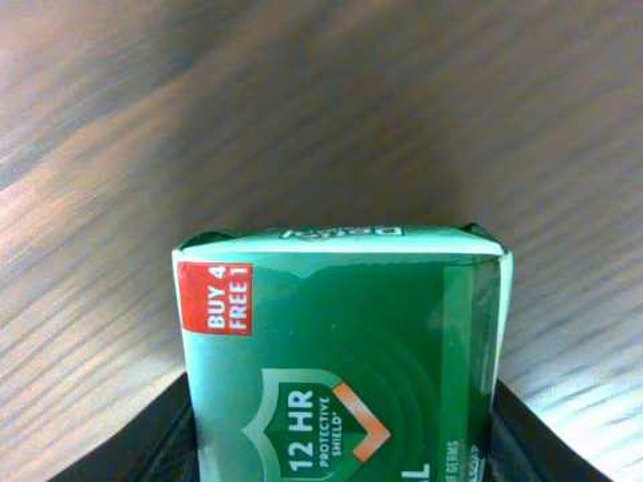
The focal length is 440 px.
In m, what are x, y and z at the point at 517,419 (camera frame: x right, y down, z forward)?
(0.030, 0.028, 0.066)

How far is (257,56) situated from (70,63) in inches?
1.65

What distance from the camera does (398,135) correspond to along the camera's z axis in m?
0.089

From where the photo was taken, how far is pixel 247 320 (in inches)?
2.63

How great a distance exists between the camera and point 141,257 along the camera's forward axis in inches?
4.08

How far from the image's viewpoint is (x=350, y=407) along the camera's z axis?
6.7cm

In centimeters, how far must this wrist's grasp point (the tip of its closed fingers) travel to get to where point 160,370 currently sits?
4.7

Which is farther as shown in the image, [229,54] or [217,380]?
[229,54]

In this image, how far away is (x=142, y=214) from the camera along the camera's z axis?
3.99 inches

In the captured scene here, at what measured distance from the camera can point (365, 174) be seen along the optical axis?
9.1cm

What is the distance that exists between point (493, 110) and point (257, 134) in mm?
49

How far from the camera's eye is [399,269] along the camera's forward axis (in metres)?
0.063

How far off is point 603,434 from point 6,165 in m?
0.152

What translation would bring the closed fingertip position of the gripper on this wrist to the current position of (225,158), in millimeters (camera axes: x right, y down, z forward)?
(-24, -52, 0)

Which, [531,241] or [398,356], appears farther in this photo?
[531,241]

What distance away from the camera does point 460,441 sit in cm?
6.8

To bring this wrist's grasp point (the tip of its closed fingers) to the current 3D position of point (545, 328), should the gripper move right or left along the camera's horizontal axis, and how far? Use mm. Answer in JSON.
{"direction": "right", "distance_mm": 45}

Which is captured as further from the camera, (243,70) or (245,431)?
(243,70)

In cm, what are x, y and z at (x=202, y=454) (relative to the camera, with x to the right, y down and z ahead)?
(-1.8, 3.3, 6.8)

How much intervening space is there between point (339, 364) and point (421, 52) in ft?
0.201

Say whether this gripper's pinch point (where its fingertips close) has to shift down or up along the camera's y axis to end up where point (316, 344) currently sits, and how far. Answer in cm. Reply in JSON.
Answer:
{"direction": "up", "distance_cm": 1.9}

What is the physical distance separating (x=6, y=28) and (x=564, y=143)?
0.395 ft

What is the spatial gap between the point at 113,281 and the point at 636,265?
117mm

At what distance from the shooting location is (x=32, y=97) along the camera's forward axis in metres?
0.099

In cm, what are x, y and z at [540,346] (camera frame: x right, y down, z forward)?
(4.9, 2.3, 9.4)
